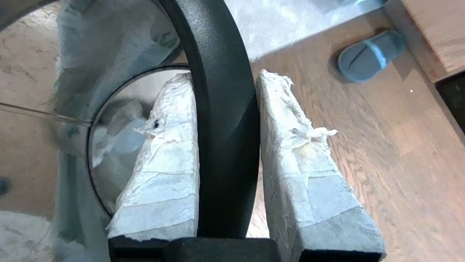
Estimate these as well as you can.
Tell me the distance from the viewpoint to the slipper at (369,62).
937 millimetres
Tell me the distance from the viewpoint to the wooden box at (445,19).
916 millimetres
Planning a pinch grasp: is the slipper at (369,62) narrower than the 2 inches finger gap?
no
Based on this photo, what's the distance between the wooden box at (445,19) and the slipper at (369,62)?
240 millimetres
